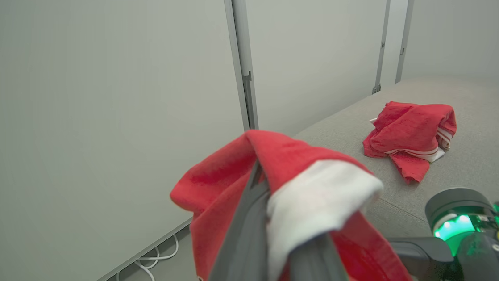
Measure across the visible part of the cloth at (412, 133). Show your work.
Real size ≈ 16.2 cm
Edge pixels: (381, 112), (443, 155)
Size in pixels = √((443 − 381)² + (155 − 112)²) = 75 px
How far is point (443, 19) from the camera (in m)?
1.098
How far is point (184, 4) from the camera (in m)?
0.542
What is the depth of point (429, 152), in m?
0.427
